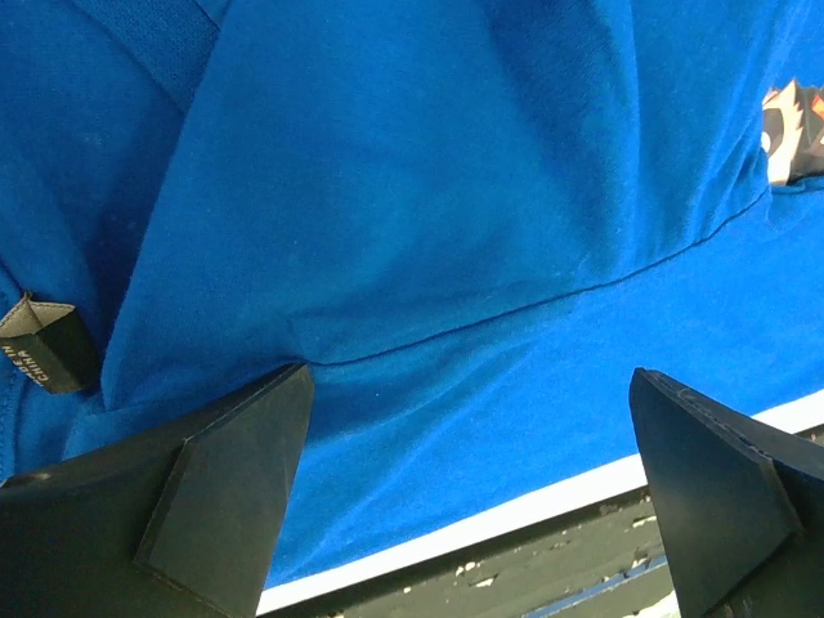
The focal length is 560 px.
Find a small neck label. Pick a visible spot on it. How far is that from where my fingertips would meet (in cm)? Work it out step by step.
Where the fingertips would meet: pixel (465, 378), depth ≈ 14.9 cm
Small neck label: pixel (45, 344), depth ≈ 11.4 cm
Ahead = object depth - fingertip depth = 11.4 - 14.9 = -3.5 cm
Right of the fingertips ≈ -8.7 cm
Down from the fingertips ≈ -1.1 cm
Total distance = √(ahead² + right² + down²) = √((-3.5)² + (-8.7)² + (-1.1)²) = 9.4 cm
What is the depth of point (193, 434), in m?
0.09
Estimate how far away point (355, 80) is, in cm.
11.7
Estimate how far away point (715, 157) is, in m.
0.17
